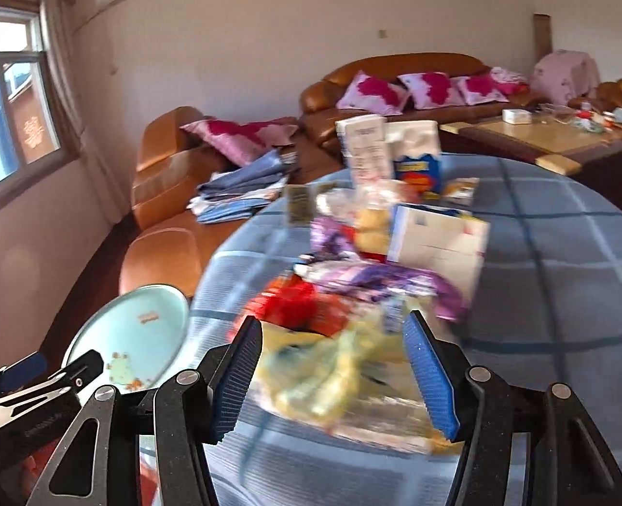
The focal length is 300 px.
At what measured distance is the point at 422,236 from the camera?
8.22 inches

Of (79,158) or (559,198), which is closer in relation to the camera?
(559,198)

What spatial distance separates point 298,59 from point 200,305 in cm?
266.5

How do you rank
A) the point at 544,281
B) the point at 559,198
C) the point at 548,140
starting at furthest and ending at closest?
the point at 548,140
the point at 559,198
the point at 544,281

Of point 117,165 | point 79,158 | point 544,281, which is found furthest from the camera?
point 117,165

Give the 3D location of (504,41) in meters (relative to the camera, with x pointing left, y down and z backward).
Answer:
(-2.300, -2.563, -2.348)

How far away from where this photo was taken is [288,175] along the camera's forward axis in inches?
45.82

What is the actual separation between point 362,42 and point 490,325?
2937mm

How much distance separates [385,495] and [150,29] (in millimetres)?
3098

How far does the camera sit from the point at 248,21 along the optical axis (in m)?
2.014

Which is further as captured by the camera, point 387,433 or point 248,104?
point 248,104

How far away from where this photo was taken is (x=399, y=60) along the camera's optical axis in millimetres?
2214

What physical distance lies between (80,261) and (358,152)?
229.4 cm

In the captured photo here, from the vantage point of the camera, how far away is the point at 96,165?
79.81 inches

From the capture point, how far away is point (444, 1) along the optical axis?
6.843 feet

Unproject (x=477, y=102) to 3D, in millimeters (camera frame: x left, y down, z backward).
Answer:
(-1387, -1263, -1983)

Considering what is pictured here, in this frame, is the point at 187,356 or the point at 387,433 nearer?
the point at 387,433

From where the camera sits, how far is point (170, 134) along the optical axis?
4.530 feet

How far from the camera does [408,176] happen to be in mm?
393

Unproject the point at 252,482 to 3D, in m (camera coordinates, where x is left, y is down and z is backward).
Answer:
(0.041, 0.150, -0.150)

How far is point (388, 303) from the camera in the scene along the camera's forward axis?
164 mm

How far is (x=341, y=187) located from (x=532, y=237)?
30.3cm

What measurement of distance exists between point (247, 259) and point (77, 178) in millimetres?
2470
